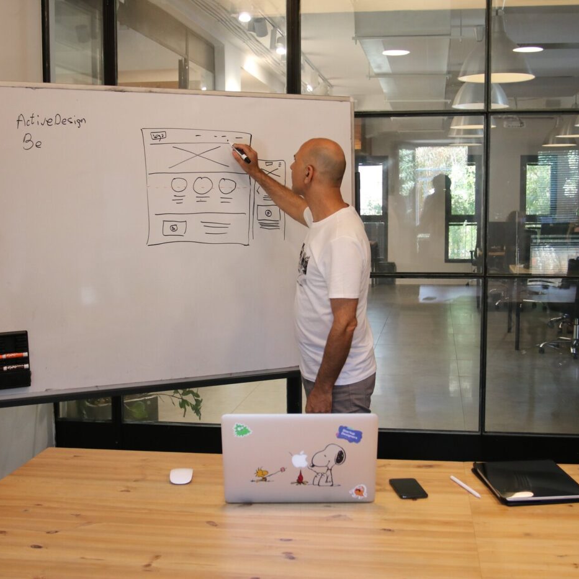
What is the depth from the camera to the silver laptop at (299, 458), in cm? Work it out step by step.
Edges: (222, 458), (377, 458)
Physical size across the view ≈ 37.3 cm
Size in pixels = 377 − 222 = 155 px
Focal length ≈ 680 px
Depth = focal length × physical size ÷ size in pixels = 680 × 37.3 ÷ 155 = 163.6 cm
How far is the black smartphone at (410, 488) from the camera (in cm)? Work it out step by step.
Edges: (389, 480), (427, 496)
Physical size across the view ≈ 11.0 cm
Size in pixels = √((427 − 389)² + (496 − 480)²) = 41 px
Depth = focal length × physical size ÷ size in pixels = 680 × 11.0 ÷ 41 = 182.4 cm
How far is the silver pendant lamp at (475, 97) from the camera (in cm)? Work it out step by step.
Edges: (453, 100), (508, 100)
Physical size across the view ≈ 27.6 cm
Size in pixels = 508 − 453 = 55 px
Depth = focal length × physical size ÷ size in pixels = 680 × 27.6 ÷ 55 = 341.2 cm
